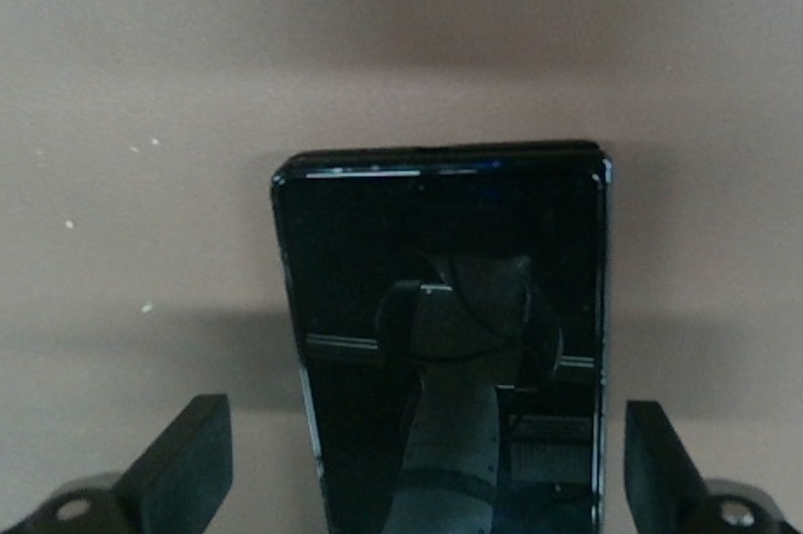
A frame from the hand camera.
1. Distance and direction, both horizontal and vertical, from the gripper's aim to the phone at x=447, y=351?
(A) 0 centimetres right and 2 centimetres down (B) 0 centimetres right and 2 centimetres up
B
